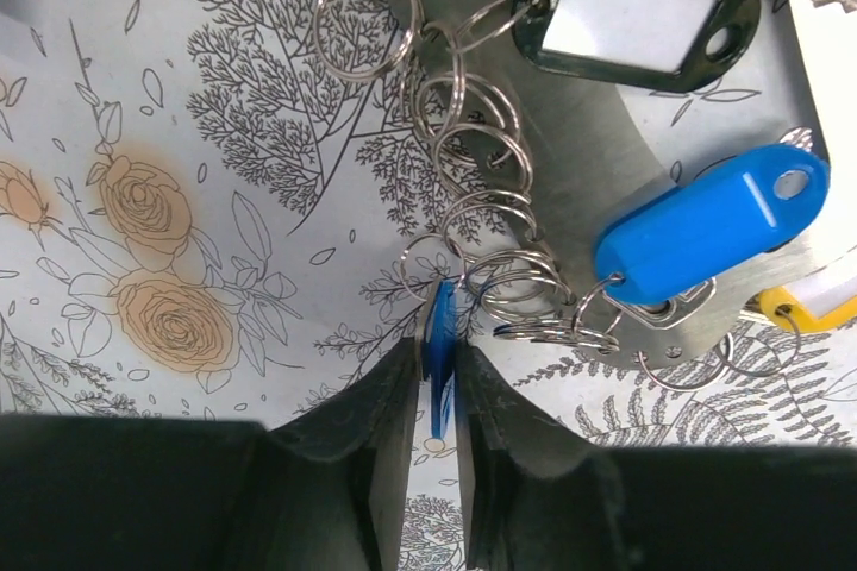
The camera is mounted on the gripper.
Swiping the yellow key at x=825, y=297 toward the gripper: right or left, from the camera's view?
[1] left [2] right
1
Splitting the image down the middle, would the left piece hold more or less of the blue key at x=723, y=219 than the right piece?
[1] more [2] less
2
If the photo were mistakenly rotated 180 degrees and then flipped top-to-bottom, which side of centre would the blue key at x=723, y=219 be on, right or left?
[1] left [2] right
1
Scanning this image left to right, as in English, would you reach the yellow key at x=825, y=297 after or before the centre?
[1] after [2] before
1
